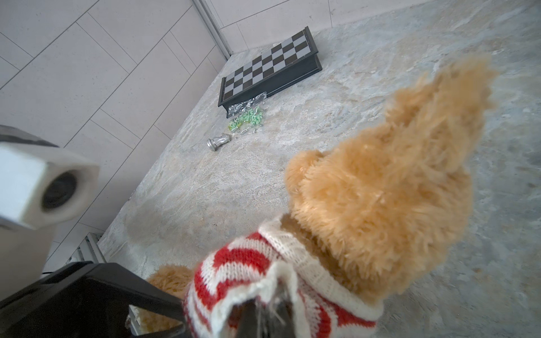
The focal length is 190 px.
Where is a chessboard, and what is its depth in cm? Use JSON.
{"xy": [286, 64], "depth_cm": 41.8}
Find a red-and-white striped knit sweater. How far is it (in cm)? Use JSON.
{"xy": [241, 272], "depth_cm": 8.3}
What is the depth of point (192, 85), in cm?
68.0
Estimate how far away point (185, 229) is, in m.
0.372
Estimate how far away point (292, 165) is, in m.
0.129
